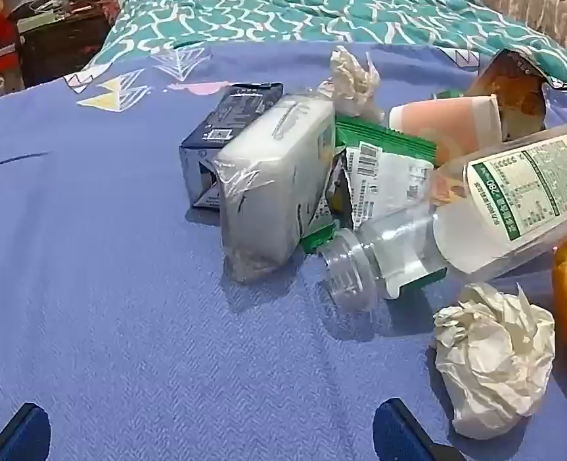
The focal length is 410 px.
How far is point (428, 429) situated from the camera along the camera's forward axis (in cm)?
16.0

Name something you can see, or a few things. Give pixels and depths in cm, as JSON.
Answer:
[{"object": "tissue pack", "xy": [271, 179], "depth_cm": 19.0}, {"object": "dark box", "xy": [225, 118], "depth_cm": 25.7}, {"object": "blue bed sheet", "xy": [68, 277], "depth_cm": 20.9}, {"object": "cup", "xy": [449, 118], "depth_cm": 26.8}, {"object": "green wrapper", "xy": [383, 164], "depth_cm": 24.3}, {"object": "bottle", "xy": [488, 211], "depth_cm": 17.4}]

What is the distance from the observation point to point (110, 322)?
0.189 metres

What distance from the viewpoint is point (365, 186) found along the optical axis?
0.784 feet

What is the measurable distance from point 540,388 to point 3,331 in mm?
269

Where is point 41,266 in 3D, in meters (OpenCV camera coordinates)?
(-0.147, 0.018, 0.215)

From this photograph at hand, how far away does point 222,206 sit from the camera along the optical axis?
0.656ft

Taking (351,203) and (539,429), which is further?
(351,203)

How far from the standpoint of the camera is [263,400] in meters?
0.166

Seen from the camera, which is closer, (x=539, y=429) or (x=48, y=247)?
(x=539, y=429)

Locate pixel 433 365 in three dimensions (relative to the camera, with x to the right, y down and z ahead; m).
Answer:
(0.078, 0.064, 0.186)

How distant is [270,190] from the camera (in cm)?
19.2

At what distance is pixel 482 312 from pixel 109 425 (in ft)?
0.580

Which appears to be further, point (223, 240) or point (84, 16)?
point (84, 16)

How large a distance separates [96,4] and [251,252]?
6.531ft

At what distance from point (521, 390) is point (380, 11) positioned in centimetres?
110.1

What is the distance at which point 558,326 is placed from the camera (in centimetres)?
21.1

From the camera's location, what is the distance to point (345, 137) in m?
0.254
